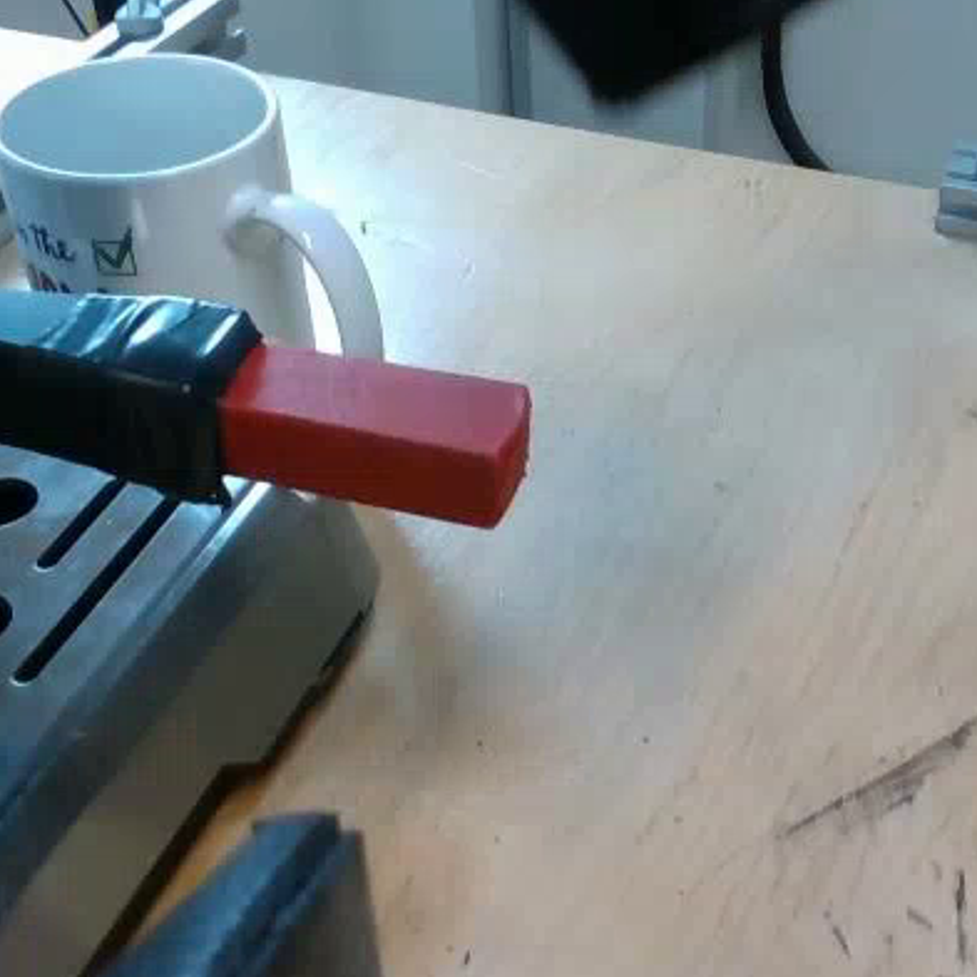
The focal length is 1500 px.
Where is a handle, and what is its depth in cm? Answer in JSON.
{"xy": [294, 217], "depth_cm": 42.0}
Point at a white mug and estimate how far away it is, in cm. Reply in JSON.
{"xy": [145, 180], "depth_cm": 40.8}
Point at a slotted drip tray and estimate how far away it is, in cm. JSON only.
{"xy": [73, 645], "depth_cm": 32.8}
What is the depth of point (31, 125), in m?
0.446
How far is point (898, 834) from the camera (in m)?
0.369
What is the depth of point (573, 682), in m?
0.403
